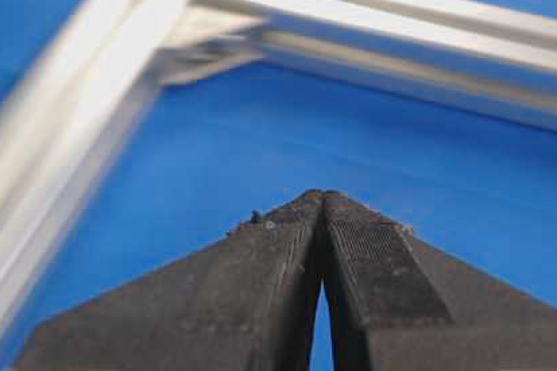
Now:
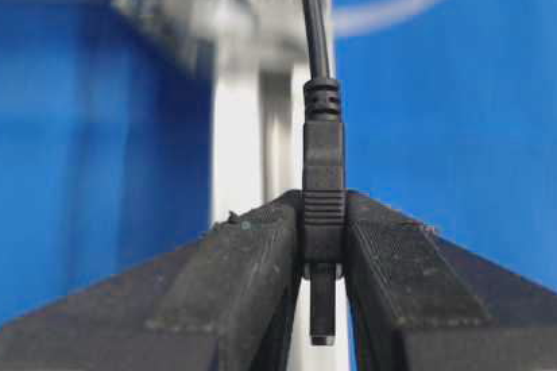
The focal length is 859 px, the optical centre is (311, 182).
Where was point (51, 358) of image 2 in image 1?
on the gripper
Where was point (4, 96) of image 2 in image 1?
out of view
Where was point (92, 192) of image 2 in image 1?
out of view
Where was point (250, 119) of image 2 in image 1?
out of view
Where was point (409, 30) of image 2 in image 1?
out of view
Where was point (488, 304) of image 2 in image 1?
on the gripper
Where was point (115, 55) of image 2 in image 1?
out of view
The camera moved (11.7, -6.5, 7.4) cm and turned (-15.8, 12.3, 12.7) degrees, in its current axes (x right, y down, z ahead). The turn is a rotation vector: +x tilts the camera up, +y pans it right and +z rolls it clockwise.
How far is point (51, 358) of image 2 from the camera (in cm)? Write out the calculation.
Same point in image 1: it moves with the camera, so can't triangulate
Depth by eye: about 7.2 cm
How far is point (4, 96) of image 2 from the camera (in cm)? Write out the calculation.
Same point in image 1: out of view, so can't triangulate
Depth by eye: about 22.4 cm
